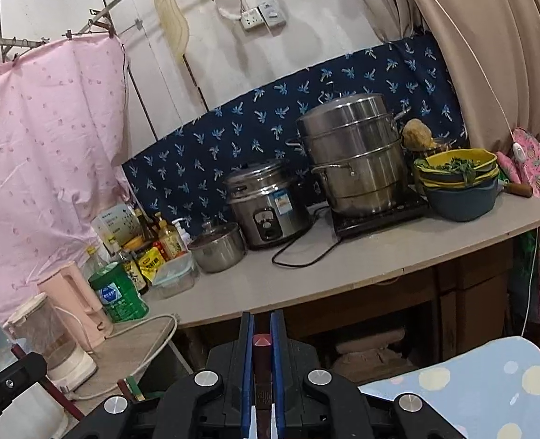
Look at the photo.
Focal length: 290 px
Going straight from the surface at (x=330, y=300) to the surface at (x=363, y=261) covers 139 millimetres.
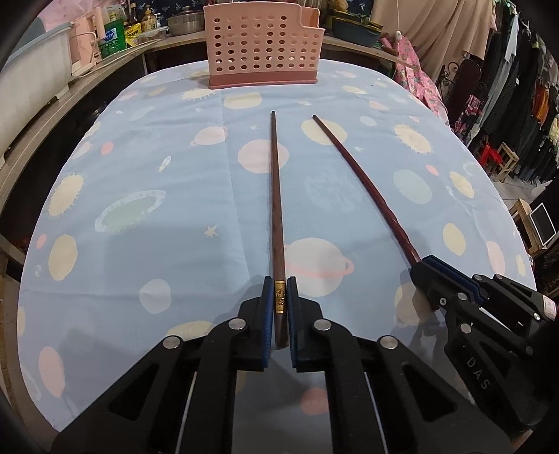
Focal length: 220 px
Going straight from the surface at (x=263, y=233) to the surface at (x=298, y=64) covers 298 millimetres.
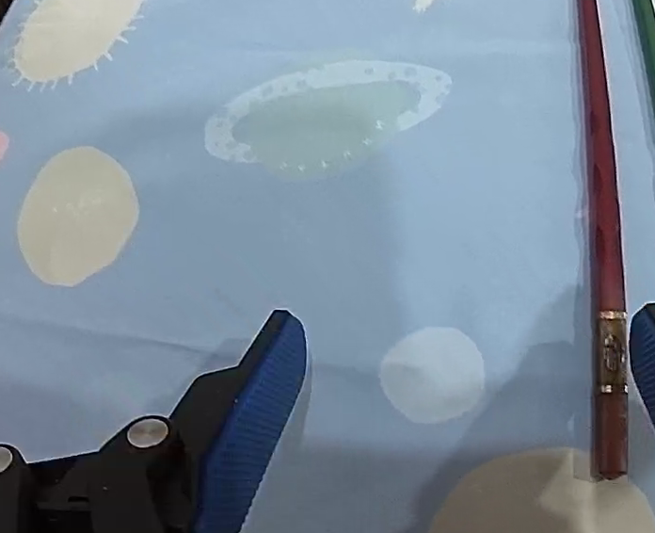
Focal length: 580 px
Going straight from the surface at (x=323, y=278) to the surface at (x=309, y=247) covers 10 millimetres.
